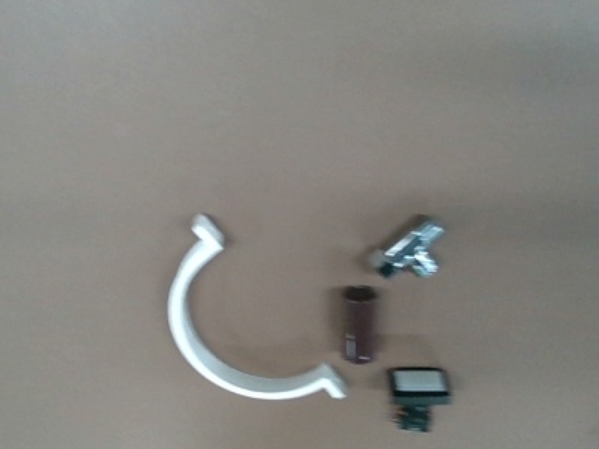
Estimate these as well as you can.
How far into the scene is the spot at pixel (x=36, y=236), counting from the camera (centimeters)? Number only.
48.5
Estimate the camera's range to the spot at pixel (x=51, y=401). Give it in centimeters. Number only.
54.1
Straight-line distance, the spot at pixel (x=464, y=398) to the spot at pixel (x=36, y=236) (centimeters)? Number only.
40.6
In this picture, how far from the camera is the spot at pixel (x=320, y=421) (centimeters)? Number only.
54.0
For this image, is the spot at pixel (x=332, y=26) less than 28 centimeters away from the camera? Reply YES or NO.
NO.
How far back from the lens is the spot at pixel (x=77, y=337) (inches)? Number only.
20.3
